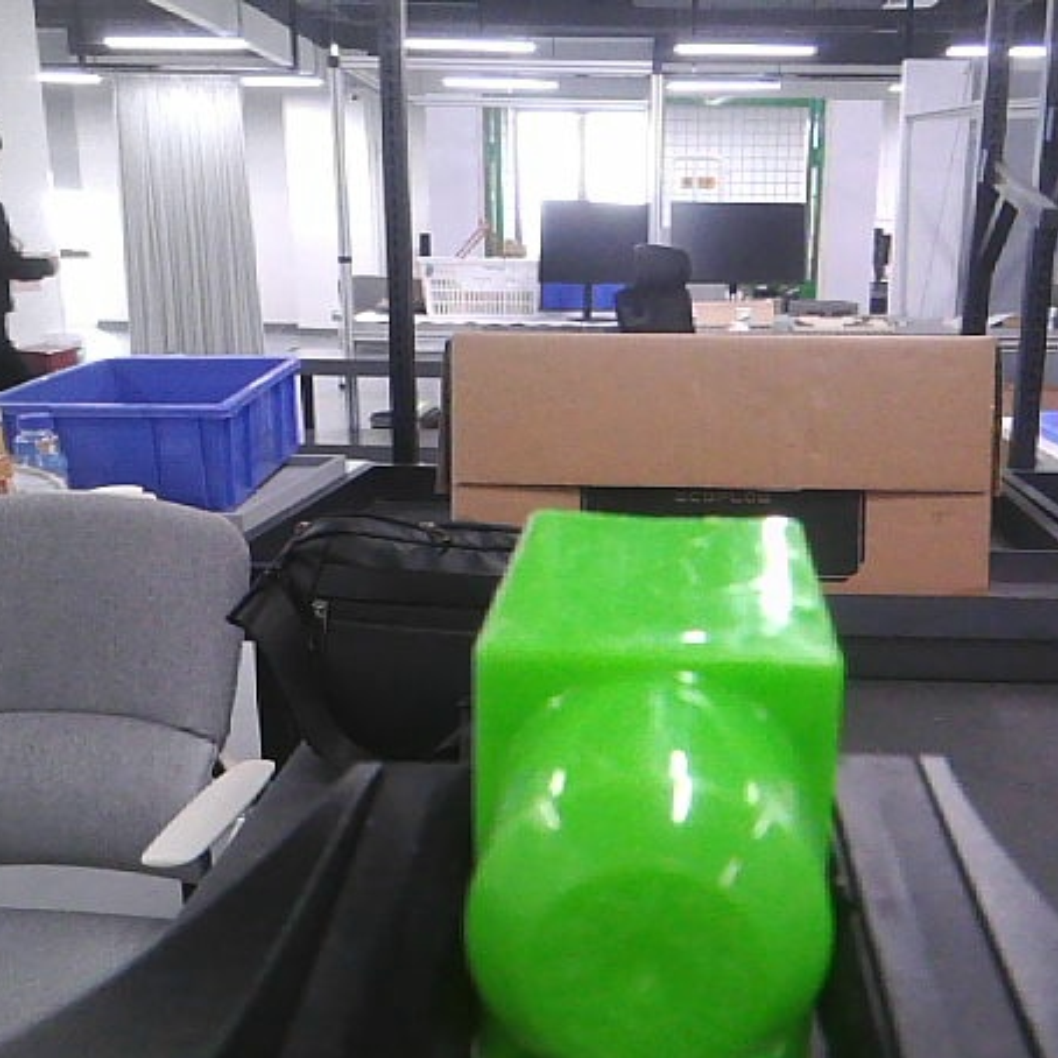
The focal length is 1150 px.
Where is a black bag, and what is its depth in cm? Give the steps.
Pixel: (362, 618)
Opposite edges: (326, 756), (390, 515)
Size in the image = √((390 − 326)² + (756 − 515)²) = 249 px
Physical size ≈ 17.4 cm
Depth = focal length × physical size / size in the image = 1150 × 17.4 / 249 = 80.4 cm
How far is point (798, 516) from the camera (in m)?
0.950
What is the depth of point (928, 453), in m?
0.935
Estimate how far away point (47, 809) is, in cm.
117.5
